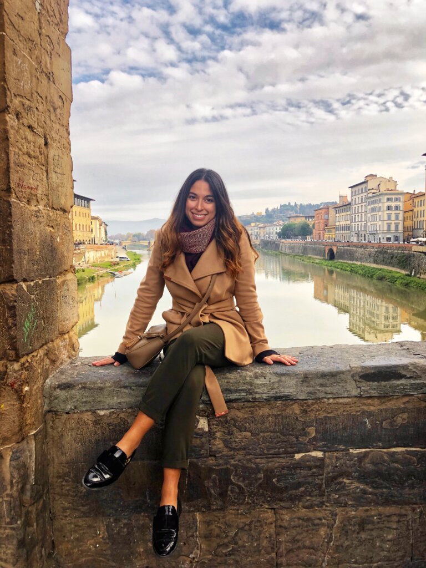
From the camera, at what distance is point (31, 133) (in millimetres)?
1831

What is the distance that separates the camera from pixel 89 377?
6.39 ft

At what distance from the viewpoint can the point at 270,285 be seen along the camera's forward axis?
28016mm

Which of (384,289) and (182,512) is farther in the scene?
(384,289)

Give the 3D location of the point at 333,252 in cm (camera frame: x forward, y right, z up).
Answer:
(4684, 1261, 333)

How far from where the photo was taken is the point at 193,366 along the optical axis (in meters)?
1.79

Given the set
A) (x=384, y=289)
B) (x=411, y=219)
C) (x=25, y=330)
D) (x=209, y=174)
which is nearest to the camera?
(x=25, y=330)

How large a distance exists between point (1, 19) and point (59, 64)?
492 mm

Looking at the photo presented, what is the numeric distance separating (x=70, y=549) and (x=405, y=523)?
4.74 ft

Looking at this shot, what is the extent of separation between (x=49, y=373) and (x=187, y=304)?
68 cm

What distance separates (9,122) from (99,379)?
107 cm

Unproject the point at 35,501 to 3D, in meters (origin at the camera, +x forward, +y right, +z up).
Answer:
(1.81, -0.71, -0.88)

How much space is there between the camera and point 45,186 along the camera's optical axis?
6.43 ft

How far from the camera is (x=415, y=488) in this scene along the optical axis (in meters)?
1.93

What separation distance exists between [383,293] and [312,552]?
2396 cm

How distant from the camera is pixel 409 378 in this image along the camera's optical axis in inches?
75.9

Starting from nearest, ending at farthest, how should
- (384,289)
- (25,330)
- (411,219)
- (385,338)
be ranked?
(25,330) < (385,338) < (384,289) < (411,219)

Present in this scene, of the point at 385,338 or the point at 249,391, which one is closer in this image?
the point at 249,391

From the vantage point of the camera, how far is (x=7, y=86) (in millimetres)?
1645

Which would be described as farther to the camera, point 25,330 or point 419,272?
point 419,272

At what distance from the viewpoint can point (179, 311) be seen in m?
2.10

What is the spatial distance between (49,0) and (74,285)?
1300 millimetres

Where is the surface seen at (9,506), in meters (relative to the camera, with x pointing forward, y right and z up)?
(1.71, -0.78, -0.85)
